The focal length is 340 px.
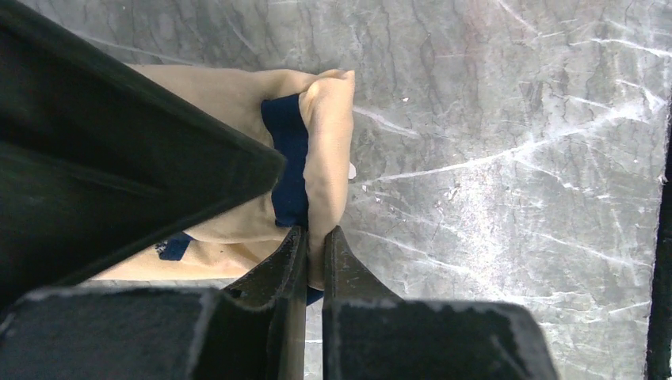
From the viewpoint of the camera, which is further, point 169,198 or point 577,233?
point 577,233

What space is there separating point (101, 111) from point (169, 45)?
8.6 centimetres

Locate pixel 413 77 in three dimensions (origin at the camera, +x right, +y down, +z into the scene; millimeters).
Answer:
(33, -48, 142)

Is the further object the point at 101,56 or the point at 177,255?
the point at 177,255

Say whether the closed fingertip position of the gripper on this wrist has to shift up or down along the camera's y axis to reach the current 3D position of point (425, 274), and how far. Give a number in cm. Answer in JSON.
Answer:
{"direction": "down", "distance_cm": 2.1}

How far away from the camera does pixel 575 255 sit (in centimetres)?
15.4

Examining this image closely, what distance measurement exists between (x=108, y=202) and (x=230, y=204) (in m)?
0.030

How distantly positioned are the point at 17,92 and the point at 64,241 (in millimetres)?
32

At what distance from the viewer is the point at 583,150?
0.144m

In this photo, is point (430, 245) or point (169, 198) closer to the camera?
point (169, 198)

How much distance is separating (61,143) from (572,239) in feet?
0.612

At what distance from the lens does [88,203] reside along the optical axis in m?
0.077

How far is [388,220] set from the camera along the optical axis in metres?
0.156

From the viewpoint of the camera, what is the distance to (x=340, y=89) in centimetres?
12.8

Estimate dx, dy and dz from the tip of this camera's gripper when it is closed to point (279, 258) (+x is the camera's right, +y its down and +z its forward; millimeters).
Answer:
(-10, 2, -49)

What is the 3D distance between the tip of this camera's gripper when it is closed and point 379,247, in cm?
2.9

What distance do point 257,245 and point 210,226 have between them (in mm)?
22

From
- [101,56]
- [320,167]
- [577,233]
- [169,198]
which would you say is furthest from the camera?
[577,233]

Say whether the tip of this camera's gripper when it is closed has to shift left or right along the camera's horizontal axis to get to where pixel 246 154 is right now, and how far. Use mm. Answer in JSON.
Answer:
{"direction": "left", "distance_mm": 20}

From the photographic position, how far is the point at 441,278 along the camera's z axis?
0.525 ft

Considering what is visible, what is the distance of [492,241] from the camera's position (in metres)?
0.155

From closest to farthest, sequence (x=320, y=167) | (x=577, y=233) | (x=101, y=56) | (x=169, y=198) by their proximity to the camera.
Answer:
(x=101, y=56)
(x=169, y=198)
(x=320, y=167)
(x=577, y=233)

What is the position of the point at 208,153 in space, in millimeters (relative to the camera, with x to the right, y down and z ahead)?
(-34, -10, 92)

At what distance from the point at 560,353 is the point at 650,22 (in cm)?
14.9

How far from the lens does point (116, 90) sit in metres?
0.074

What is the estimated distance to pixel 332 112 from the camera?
12.7cm

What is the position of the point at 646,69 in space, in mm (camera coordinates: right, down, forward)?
(126, -50, 137)
